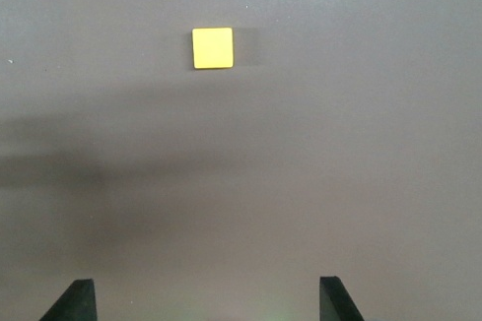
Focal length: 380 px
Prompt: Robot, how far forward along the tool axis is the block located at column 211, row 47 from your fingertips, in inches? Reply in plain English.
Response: Approximately 14.0 inches.

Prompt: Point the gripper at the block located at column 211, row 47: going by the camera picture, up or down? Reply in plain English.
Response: Up, as the camera sees it.

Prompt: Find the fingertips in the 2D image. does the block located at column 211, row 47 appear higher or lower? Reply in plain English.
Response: The block located at column 211, row 47 is higher in the 2D image.

